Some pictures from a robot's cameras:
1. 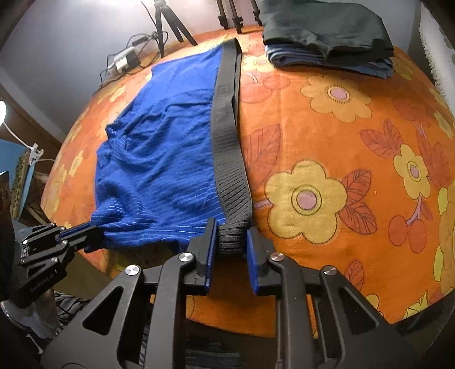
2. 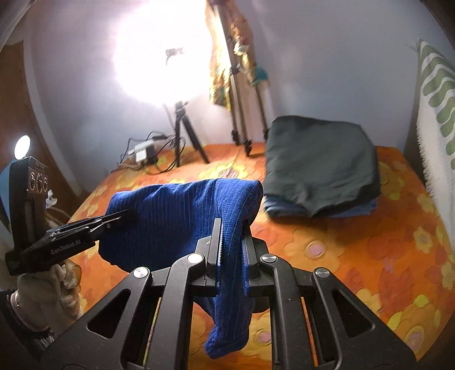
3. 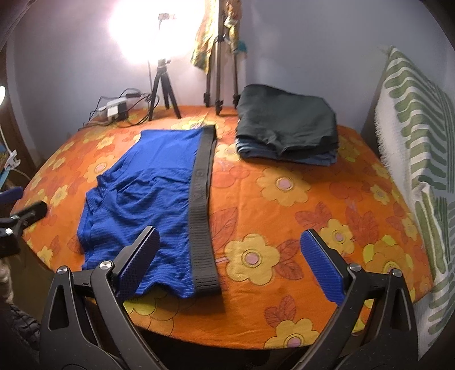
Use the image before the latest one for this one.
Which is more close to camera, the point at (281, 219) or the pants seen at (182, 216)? the pants seen at (182, 216)
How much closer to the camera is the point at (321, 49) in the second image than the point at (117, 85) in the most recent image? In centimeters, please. 22.4 centimetres
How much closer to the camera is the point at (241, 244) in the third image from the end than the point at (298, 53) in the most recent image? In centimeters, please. 31.9 centimetres
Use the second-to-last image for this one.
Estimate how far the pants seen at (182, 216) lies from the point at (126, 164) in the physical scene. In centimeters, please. 71.0 centimetres
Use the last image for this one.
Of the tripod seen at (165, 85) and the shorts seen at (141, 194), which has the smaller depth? the shorts
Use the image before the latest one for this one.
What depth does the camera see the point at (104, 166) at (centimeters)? 97.6 centimetres
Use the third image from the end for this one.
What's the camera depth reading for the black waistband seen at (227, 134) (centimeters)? 18.0 centimetres
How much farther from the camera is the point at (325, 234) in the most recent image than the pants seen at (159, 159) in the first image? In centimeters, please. 4.3 centimetres
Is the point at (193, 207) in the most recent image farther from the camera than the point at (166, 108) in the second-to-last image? no
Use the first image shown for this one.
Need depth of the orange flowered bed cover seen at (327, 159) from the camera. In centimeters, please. 14.9 centimetres
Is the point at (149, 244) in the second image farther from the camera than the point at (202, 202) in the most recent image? no
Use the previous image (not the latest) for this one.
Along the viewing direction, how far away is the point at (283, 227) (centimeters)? 29.7 centimetres
